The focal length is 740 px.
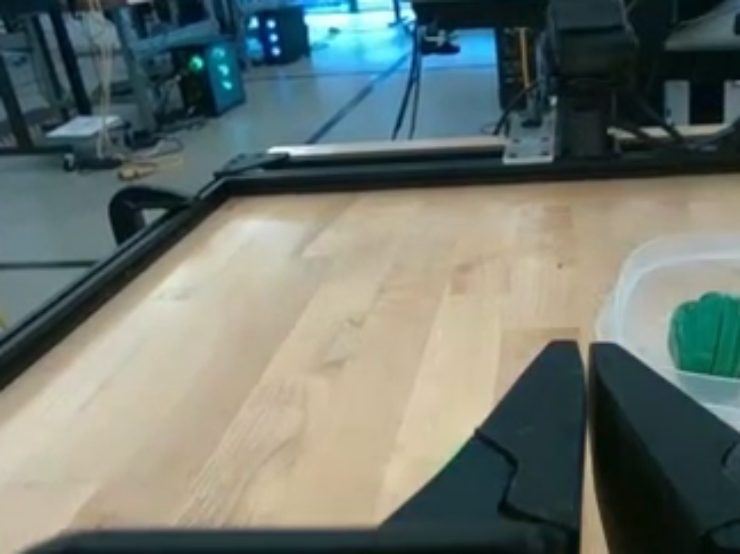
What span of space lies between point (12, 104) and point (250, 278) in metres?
4.005

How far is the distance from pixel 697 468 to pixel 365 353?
40.5 cm

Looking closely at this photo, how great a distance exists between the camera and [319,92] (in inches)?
180.01

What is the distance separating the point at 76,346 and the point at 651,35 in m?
0.800

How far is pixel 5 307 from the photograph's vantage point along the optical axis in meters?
2.653

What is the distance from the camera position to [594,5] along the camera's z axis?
0.631 m

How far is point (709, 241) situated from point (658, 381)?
383 mm

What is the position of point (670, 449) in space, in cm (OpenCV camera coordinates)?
(2.9, 1.7, 6.9)

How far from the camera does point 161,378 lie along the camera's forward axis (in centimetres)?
48.2

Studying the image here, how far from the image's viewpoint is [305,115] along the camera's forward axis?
4.113 meters

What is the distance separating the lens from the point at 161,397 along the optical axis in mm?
462

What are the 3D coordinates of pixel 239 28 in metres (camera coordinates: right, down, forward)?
(-0.781, -1.541, 4.780)

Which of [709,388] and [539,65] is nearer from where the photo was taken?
[709,388]

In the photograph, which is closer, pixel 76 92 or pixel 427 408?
pixel 427 408

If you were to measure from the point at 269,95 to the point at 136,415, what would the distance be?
4452 millimetres

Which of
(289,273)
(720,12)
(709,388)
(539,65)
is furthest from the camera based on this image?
(720,12)

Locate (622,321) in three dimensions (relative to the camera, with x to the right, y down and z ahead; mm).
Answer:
(129, 23, 364)

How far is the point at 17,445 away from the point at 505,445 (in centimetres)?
42.7

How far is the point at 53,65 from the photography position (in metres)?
4.223

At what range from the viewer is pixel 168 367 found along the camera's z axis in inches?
19.50

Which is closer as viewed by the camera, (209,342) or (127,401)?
(127,401)

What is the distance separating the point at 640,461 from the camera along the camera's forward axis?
0.073m

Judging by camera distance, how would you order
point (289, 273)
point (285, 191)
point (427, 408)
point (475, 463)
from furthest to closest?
point (285, 191) > point (289, 273) > point (427, 408) > point (475, 463)
